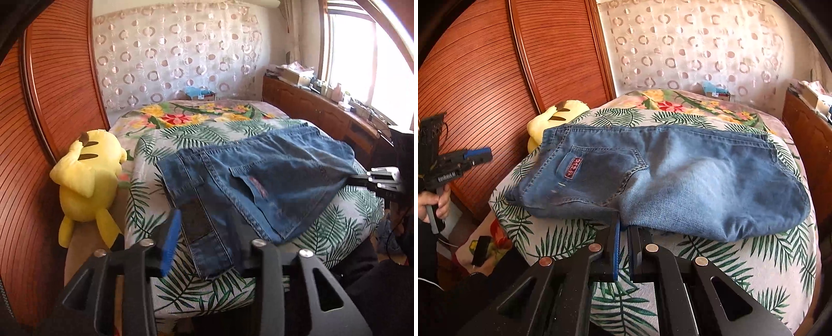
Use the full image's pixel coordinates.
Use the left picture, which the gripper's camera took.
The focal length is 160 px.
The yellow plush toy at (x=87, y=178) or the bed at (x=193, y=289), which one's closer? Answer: The bed is in front.
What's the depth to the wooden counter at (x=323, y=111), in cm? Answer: Maybe 117.7 cm.
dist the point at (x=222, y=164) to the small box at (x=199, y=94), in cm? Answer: It's about 180.7 cm.
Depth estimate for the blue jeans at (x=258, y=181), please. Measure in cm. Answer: 26.2 cm from the camera.
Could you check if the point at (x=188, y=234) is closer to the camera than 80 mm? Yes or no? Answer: No
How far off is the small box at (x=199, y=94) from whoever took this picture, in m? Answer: 1.806 m or so.
